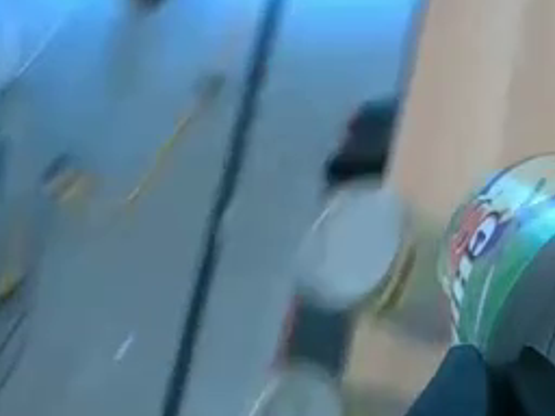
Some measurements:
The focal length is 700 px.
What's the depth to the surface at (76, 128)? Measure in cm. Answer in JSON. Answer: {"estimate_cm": 291.5}
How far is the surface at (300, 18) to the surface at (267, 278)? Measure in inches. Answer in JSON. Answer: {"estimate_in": 34.0}
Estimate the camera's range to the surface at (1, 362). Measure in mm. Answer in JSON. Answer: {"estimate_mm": 2632}
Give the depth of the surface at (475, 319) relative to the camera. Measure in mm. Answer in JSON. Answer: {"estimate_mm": 110}
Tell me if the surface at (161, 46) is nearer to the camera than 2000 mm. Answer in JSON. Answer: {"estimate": false}
